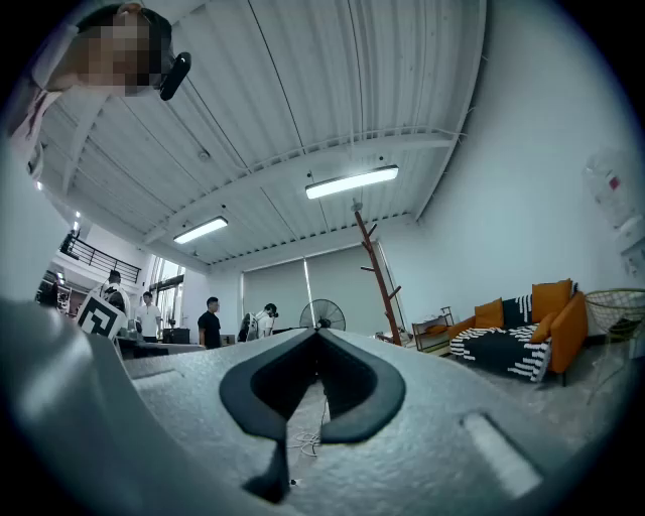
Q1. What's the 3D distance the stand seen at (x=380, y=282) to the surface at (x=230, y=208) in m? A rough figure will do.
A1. About 2.5 meters.

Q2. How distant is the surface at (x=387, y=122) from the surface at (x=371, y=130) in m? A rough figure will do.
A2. About 0.2 meters, straight-line.

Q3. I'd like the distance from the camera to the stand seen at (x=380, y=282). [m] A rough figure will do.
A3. Around 0.8 meters.

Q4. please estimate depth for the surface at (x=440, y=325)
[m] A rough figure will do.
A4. I'd estimate 2.2 meters.

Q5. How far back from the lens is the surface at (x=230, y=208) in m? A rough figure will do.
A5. 2.2 meters from the camera.

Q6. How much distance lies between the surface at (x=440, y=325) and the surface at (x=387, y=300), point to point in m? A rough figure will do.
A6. They're about 2.5 meters apart.

